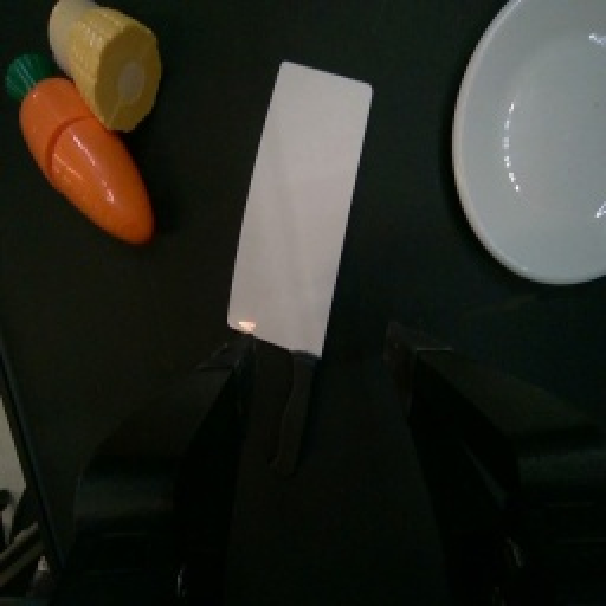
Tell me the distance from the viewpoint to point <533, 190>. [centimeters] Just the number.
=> 16.9
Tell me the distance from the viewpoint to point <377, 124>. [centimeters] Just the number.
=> 17.6
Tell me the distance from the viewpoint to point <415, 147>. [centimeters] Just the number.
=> 17.5
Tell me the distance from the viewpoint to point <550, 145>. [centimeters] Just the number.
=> 16.7
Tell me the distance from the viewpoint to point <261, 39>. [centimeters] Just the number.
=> 18.0
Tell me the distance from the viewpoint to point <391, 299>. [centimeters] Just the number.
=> 18.2
